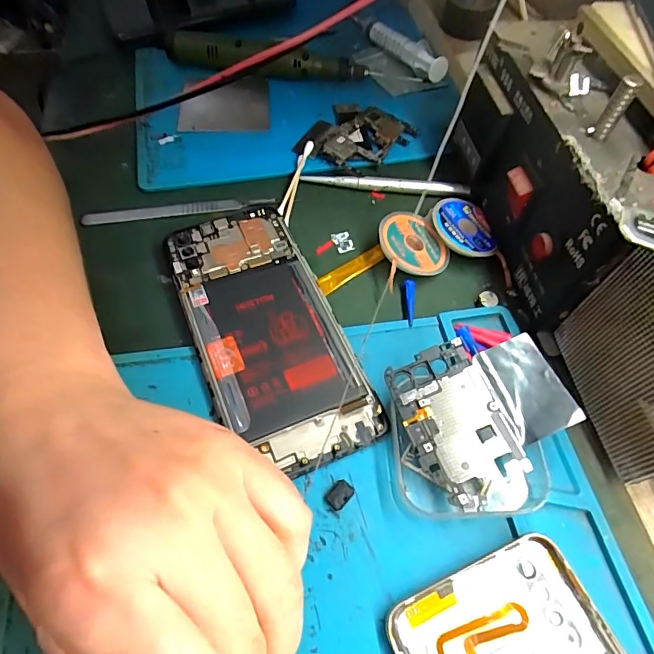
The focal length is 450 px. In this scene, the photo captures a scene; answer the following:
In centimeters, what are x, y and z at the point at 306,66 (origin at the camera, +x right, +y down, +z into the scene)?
(-1.6, -20.6, 35.7)

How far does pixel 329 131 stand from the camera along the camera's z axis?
32.1cm

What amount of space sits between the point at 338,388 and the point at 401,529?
0.220 ft

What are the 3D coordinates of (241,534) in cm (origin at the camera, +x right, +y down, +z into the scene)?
(-2.7, 6.5, 14.2)

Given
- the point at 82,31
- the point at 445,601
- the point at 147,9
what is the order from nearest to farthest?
1. the point at 445,601
2. the point at 147,9
3. the point at 82,31

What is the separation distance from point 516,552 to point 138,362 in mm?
193

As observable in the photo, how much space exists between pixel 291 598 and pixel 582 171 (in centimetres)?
19.9

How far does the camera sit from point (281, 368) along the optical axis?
0.722ft

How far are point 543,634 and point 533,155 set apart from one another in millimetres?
210

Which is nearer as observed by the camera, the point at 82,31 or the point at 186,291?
the point at 186,291

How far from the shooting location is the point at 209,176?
0.304 m

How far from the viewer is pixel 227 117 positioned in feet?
1.231

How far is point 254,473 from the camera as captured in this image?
157 millimetres

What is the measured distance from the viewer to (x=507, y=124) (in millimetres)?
240

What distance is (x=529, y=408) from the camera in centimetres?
20.1

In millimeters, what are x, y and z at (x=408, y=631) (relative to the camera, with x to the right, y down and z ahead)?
(31, 116, 172)

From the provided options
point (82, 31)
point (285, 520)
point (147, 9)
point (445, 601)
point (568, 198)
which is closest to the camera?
point (285, 520)

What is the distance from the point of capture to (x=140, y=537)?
4.72 inches

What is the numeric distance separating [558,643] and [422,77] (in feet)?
1.185

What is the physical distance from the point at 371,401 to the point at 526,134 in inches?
6.14

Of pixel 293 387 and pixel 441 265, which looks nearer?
pixel 293 387

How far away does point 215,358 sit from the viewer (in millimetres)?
223
